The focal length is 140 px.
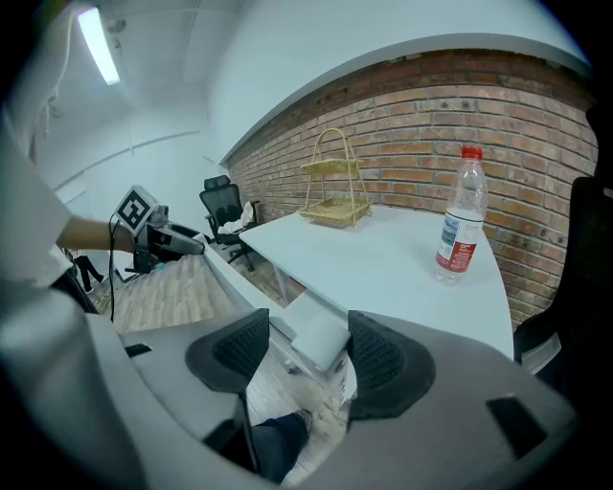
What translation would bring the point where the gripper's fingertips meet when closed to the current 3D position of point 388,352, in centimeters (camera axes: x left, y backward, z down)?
(-4.3, 5.6, -0.2)

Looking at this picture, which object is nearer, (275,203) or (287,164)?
(287,164)

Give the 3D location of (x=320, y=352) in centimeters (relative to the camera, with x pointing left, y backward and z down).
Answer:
(-0.7, -7.2, 6.5)

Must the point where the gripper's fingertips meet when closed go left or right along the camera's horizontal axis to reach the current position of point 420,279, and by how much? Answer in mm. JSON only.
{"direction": "right", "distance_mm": 211}

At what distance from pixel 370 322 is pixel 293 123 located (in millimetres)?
1178

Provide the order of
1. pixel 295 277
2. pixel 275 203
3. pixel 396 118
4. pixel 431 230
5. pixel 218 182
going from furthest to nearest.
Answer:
pixel 218 182 > pixel 275 203 > pixel 396 118 > pixel 431 230 > pixel 295 277

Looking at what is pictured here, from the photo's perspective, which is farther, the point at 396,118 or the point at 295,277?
the point at 396,118

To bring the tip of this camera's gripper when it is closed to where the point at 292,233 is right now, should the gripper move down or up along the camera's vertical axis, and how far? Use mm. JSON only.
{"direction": "up", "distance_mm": 75}

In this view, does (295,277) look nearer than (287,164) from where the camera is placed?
Yes

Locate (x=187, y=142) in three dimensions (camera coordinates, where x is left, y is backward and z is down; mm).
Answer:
(2075, -1782, -1692)

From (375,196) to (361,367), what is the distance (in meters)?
0.750

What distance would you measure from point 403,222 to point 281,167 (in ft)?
3.465

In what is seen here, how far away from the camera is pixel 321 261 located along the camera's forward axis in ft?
1.058

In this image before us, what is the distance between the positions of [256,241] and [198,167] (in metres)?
2.676

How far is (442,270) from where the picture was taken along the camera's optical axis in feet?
0.645

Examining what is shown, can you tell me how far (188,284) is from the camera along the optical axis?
1.465 m

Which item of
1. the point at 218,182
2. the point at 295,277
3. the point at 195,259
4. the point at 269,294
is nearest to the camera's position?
the point at 295,277

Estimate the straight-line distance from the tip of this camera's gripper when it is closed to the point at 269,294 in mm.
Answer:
1270

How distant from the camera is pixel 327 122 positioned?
0.691 meters

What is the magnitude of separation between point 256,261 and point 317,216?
4.877ft

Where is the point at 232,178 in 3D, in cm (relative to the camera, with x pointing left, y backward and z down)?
(130.8, -224.3, -107.1)

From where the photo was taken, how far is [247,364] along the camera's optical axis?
0.219 feet

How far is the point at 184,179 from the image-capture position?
6.366ft

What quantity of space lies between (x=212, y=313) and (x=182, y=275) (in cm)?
110.5

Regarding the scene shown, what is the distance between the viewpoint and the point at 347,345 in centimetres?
8.2

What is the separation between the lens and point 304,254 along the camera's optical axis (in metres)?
0.364

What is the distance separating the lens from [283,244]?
1.401 feet
